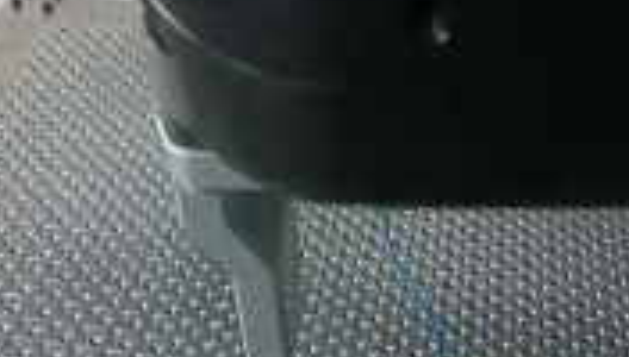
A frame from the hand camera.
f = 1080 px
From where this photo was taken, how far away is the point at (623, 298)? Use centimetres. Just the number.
78.9

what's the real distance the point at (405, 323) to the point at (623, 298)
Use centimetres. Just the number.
17.0

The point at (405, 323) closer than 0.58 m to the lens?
no

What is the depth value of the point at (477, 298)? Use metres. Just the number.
0.780

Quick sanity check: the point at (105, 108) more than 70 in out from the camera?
no

